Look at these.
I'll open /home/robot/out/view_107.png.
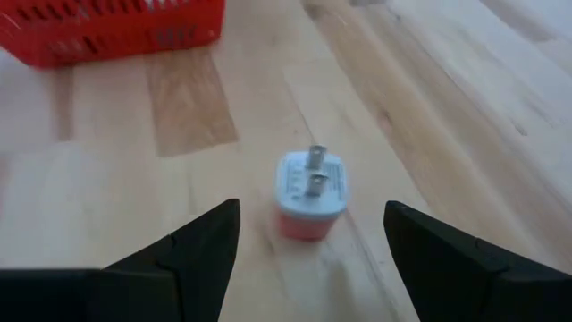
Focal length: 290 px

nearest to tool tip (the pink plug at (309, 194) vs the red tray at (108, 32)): The pink plug
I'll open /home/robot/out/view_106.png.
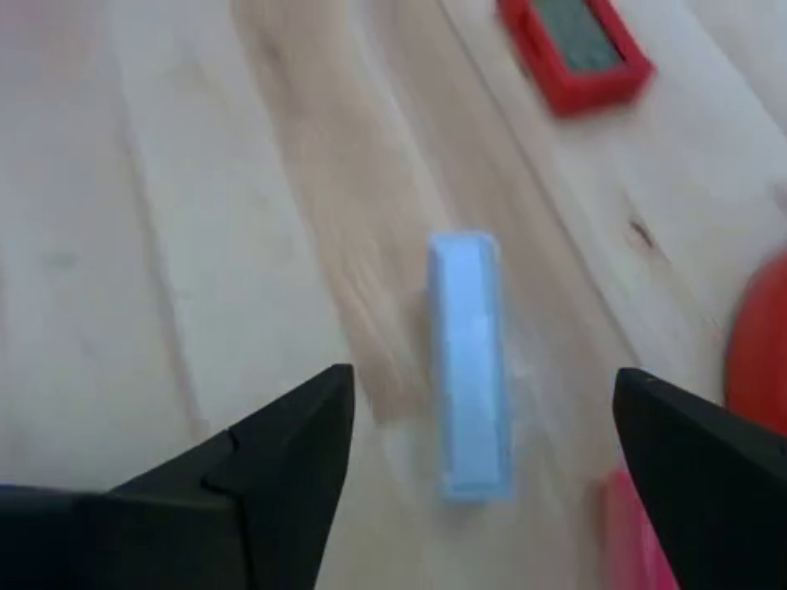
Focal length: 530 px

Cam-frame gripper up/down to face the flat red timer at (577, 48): Up
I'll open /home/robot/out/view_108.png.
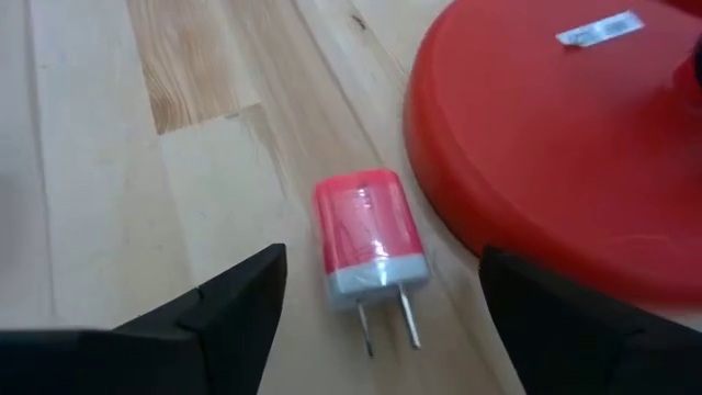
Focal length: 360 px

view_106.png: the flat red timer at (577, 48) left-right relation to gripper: Right
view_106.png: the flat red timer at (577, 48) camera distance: 7 inches
